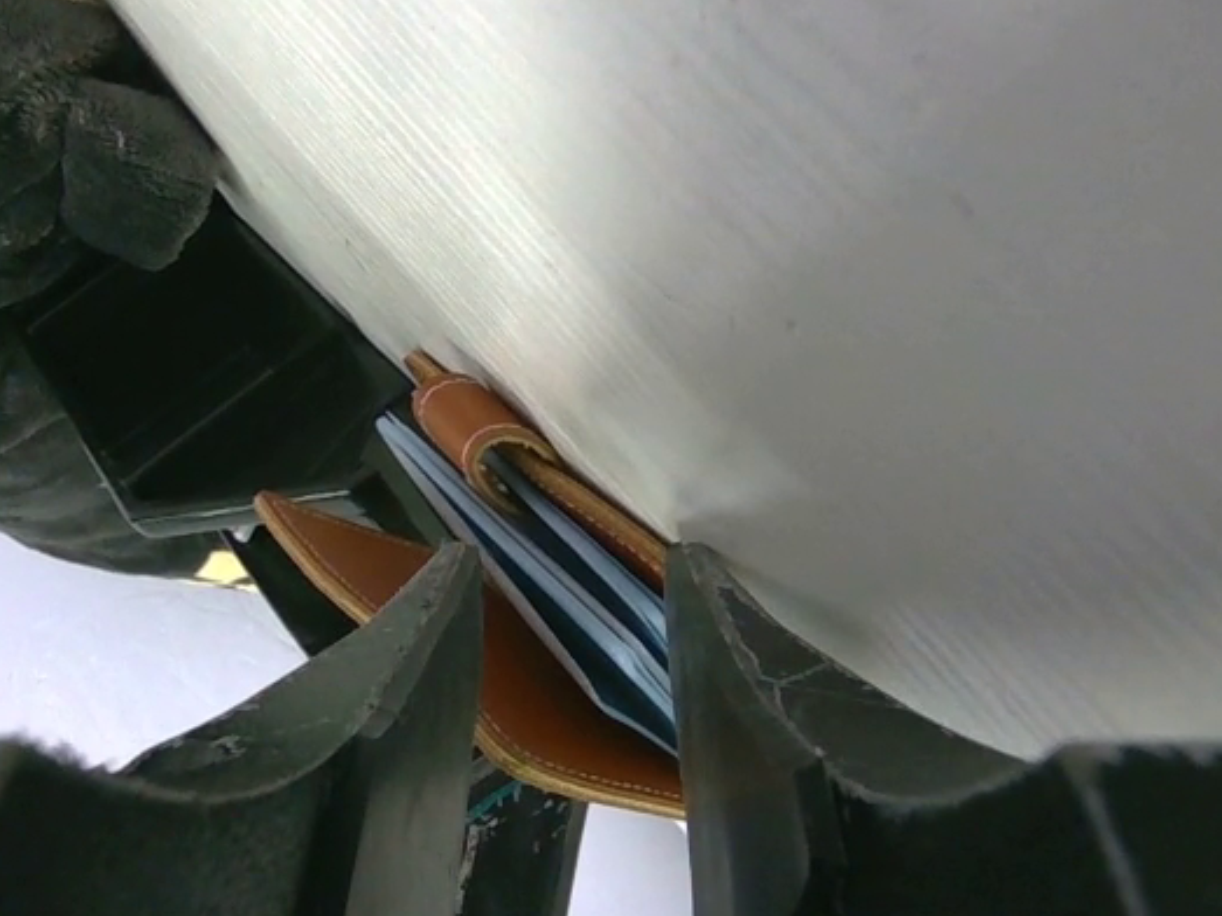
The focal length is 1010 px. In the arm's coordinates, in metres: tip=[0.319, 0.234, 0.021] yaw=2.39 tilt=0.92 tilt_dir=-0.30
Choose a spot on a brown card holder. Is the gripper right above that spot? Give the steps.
Brown card holder: pixel (547, 737)
Spot straight below the gripper: (618, 521)
Offset right in the image ≈ 0.017 m (measured in the arm's xy plane; from this camera angle, the point appears left of the landing spot)
Offset up in the image ≈ -0.013 m
Image right, in the arm's axes = (cos(yaw), sin(yaw)) = (cos(2.39), sin(2.39)) = (-0.731, 0.683)
Image up, in the arm's axes = (-sin(yaw), cos(yaw)) = (-0.683, -0.731)
Move = offset right × image right + offset up × image up = 0.017 × (-0.731, 0.683) + (-0.013) × (-0.683, -0.731) = (-0.004, 0.021) m
New position = tip + move = (0.319, 0.234) + (-0.004, 0.021) = (0.315, 0.255) m
Distance to move = √((-0.004)² + 0.021²) = 0.021 m
Lined up (within 0.02 m)? 0.021 ≥ 0.02, so no
